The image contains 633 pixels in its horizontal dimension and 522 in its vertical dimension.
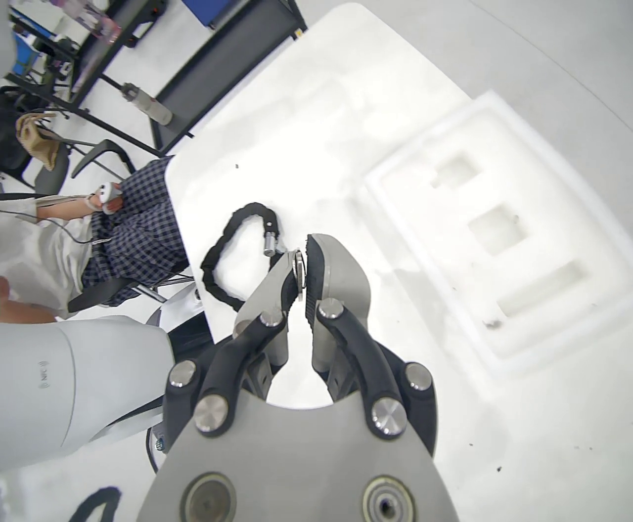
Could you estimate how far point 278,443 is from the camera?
5.4 centimetres

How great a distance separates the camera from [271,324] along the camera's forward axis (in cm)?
8.3

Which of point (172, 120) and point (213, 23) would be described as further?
point (213, 23)

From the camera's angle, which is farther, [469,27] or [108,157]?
[108,157]

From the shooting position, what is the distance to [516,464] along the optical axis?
10.04 inches

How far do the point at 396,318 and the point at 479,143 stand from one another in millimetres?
270

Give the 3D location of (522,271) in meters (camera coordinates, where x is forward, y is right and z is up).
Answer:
(0.267, 0.258, -0.023)

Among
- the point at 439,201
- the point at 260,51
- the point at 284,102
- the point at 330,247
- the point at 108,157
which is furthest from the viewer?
the point at 108,157

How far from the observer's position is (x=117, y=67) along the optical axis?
242.9cm

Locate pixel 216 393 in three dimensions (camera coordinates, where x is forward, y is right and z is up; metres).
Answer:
(0.062, -0.025, -0.038)

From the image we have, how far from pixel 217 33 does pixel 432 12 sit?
3.529ft

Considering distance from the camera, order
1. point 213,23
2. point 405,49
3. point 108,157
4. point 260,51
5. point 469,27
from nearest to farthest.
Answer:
point 405,49
point 260,51
point 469,27
point 213,23
point 108,157

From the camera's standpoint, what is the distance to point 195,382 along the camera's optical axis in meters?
0.069

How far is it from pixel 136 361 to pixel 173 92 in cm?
121.9

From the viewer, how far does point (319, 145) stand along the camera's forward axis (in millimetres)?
442

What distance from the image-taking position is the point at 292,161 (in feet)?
1.512

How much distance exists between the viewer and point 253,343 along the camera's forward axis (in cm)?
7.9

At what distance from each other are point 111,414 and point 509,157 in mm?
705

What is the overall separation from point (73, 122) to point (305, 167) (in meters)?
3.883

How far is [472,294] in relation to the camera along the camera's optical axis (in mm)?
284

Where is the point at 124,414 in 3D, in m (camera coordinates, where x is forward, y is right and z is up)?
(0.380, -0.314, -0.279)

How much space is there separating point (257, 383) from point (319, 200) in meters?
0.371

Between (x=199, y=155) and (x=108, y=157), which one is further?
(x=108, y=157)
